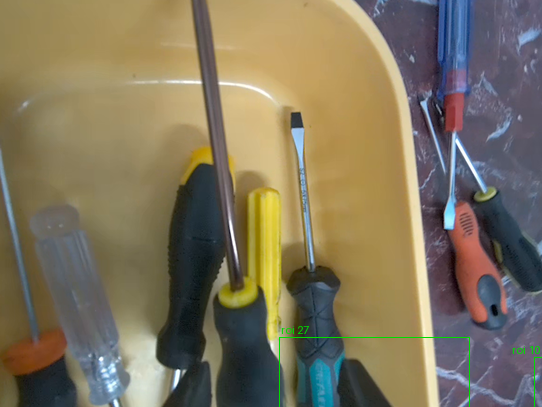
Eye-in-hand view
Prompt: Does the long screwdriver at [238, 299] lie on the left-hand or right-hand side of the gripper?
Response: Left

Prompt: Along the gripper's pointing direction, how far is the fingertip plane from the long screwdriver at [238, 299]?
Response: Roughly 1.4 cm

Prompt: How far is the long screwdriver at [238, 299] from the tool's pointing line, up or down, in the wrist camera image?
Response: Up by 1.4 cm

